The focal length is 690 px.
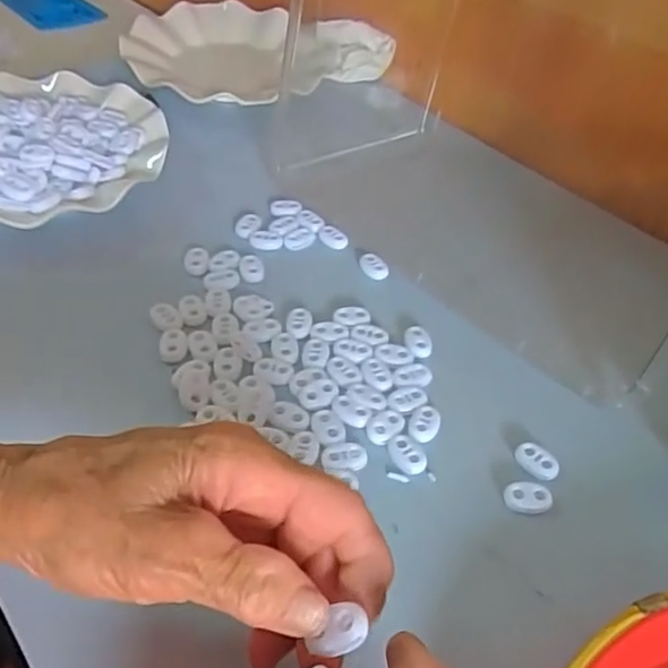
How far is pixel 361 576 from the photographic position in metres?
0.223

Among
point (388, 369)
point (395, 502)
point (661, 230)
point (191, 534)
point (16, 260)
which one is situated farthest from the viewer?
point (661, 230)

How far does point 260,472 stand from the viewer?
0.219 meters

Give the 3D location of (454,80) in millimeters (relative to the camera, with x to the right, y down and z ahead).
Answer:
(107, -224, 607)

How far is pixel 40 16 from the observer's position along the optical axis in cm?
95.8

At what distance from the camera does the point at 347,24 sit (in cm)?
60.2

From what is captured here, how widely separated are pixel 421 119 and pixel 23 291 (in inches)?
13.53

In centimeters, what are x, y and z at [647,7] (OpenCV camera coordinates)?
(19.1, -20.0, 41.9)

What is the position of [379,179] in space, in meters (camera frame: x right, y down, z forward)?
(0.036, -0.123, 0.546)

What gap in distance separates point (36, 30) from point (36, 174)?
1.922 ft

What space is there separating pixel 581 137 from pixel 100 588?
17.78 inches

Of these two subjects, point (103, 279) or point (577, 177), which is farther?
point (577, 177)

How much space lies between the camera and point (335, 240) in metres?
0.461

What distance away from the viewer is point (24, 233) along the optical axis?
42.2 centimetres

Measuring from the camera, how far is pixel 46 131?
476 millimetres

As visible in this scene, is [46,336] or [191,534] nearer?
[191,534]

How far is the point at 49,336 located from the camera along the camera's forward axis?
446 mm

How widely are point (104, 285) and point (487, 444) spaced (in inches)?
9.85

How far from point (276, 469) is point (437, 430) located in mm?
148

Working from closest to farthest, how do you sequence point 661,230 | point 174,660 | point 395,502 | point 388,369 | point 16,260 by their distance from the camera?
point 174,660 < point 395,502 < point 388,369 < point 16,260 < point 661,230

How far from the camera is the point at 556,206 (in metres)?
0.544

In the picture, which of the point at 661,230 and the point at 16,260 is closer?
the point at 16,260

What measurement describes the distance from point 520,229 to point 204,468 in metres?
0.417
